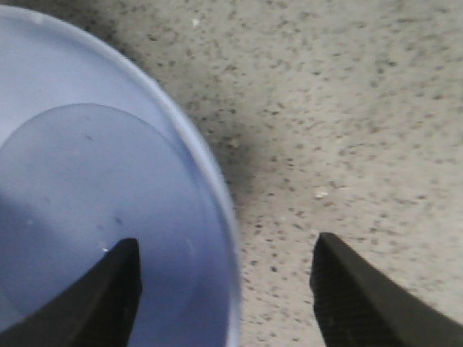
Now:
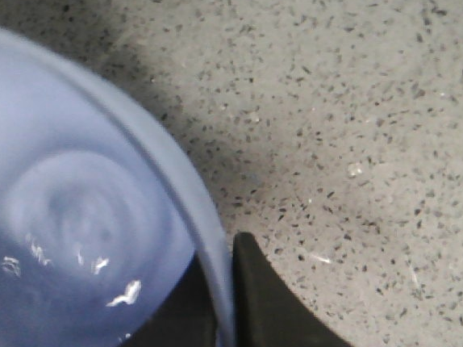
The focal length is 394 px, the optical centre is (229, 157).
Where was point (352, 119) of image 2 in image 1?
[318, 149]
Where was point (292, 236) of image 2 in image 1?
[266, 250]
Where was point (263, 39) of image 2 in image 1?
[245, 77]
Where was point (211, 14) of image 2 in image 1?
[201, 53]
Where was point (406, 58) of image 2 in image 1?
[364, 99]
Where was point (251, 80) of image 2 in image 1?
[233, 111]
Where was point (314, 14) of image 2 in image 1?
[289, 58]
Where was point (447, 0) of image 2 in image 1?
[398, 53]
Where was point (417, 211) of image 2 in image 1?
[372, 230]
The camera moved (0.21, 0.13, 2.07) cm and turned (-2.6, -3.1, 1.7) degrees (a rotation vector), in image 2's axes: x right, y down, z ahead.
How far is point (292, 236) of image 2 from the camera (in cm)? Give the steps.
Match in image 1: (266, 250)
Lens distortion: small
Corrected for the turn = (266, 250) rotated by (2.6, 3.1, -1.7) degrees = (290, 230)
Shift in y = 230 - 236 = -6 px, too small to triangulate
Depth ~ 15.2 cm
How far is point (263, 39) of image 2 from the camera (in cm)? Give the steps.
Match in image 1: (245, 77)
Lens distortion: small
Corrected for the turn = (245, 77) rotated by (2.6, 3.1, -1.7) degrees = (264, 57)
Shift in y = 57 - 39 = 18 px
Pixels from centre = 57 - 157 = -100 px
Depth = (focal length * move down - pixels from centre * move ahead) / shift = (394 * 0.13 - (-100) * 2.07) / 18 = (51.22 - (-207)) / 18 = 258.22 / 18 = 14.3 cm
